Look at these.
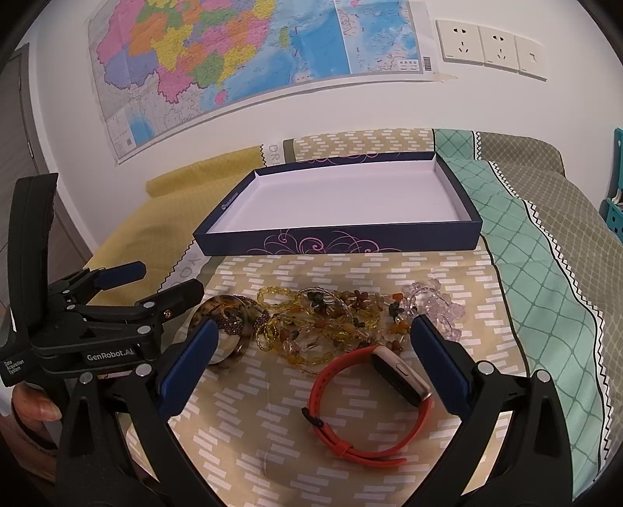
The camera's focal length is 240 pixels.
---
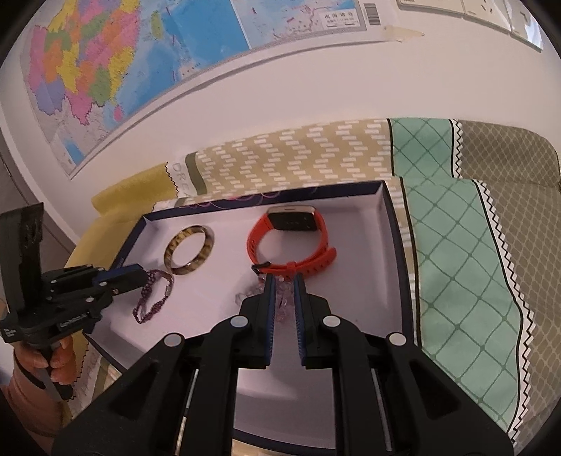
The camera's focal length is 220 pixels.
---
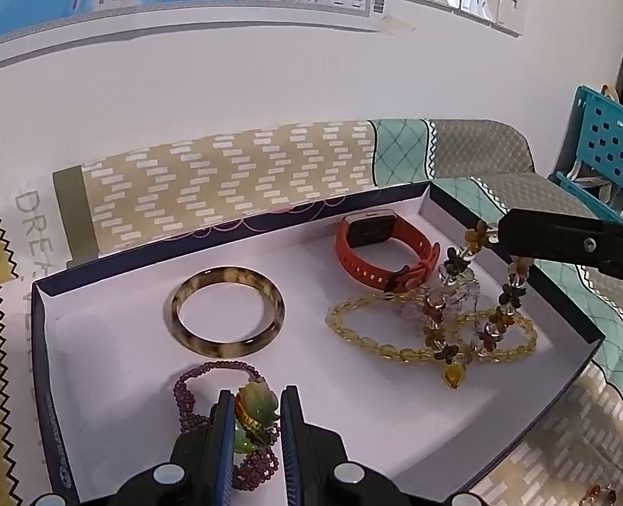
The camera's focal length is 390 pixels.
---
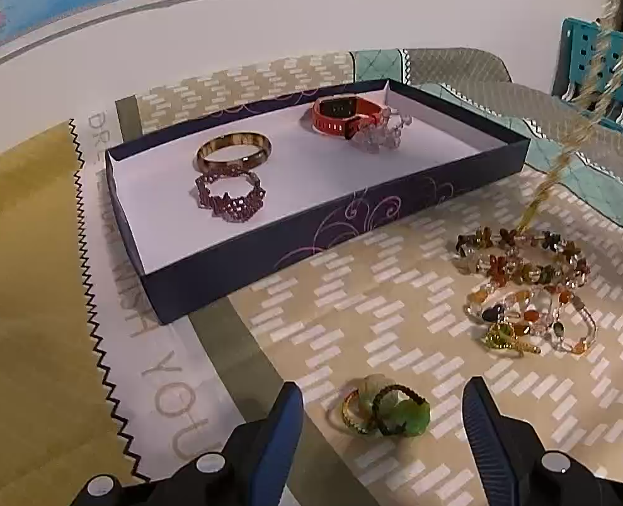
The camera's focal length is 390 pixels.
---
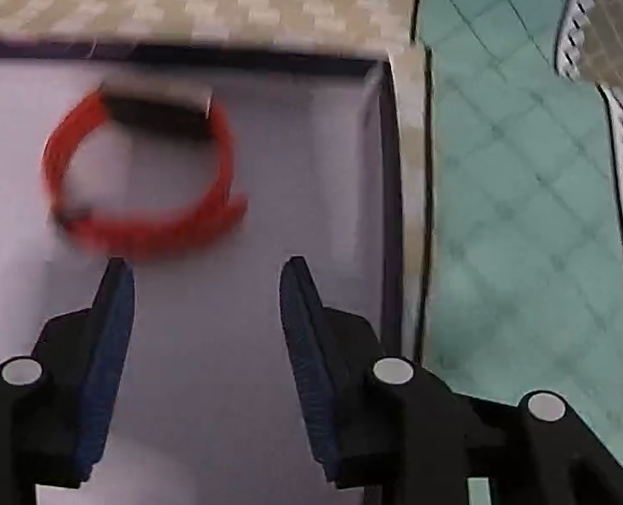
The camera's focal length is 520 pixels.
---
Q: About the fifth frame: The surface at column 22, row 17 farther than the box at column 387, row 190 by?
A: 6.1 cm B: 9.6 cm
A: B
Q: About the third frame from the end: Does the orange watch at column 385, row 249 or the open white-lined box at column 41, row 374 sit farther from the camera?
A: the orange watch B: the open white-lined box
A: A
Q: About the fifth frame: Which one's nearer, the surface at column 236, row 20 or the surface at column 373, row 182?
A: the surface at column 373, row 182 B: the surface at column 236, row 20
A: A
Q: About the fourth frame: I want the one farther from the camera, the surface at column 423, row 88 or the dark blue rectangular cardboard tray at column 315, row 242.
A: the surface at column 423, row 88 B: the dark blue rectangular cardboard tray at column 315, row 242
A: A
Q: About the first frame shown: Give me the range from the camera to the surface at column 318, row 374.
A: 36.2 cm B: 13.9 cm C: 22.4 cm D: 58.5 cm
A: B
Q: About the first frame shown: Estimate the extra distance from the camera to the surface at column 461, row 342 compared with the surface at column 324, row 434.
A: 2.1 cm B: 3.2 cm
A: B
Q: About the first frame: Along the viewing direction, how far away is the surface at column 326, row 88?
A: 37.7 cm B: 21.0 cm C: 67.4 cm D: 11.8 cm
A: A
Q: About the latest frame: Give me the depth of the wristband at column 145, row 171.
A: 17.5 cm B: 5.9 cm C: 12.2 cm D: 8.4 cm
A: A
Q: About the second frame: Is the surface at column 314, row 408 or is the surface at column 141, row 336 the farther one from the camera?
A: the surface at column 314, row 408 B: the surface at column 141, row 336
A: B
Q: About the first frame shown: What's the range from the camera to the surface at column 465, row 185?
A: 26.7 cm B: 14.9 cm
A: A
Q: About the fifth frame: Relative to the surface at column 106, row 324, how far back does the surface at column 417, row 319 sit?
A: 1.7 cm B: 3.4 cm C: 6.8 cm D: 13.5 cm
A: C
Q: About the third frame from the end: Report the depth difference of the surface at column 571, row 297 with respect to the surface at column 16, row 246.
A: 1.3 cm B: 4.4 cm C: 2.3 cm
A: B
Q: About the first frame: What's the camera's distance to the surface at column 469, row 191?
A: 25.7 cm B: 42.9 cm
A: A
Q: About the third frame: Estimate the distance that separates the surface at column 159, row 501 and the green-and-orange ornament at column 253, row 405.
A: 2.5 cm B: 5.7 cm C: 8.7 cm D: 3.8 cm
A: B
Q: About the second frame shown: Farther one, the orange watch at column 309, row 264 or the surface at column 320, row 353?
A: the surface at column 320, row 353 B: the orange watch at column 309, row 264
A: B
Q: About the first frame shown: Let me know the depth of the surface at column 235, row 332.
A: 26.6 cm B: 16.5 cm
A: B
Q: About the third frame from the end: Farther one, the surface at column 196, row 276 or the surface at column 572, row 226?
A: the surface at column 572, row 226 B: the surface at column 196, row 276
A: B
